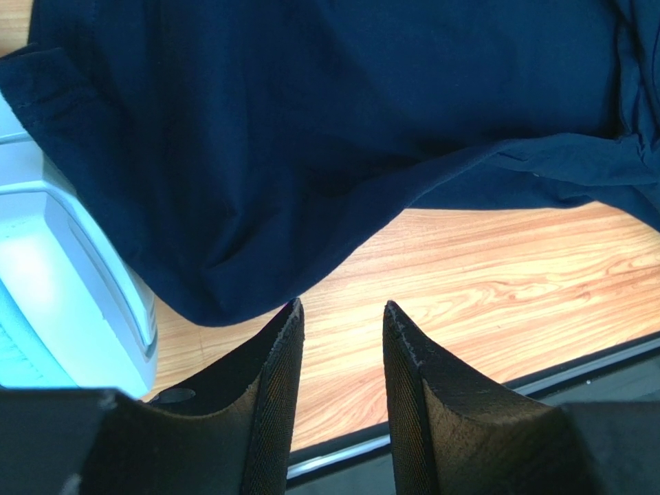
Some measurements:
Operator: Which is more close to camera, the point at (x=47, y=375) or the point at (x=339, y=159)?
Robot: The point at (x=47, y=375).
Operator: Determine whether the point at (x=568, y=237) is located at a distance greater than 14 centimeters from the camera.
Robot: Yep.
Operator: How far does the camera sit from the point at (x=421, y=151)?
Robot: Approx. 27.3 centimeters.
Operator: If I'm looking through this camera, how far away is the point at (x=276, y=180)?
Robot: Approx. 24.9 centimeters.
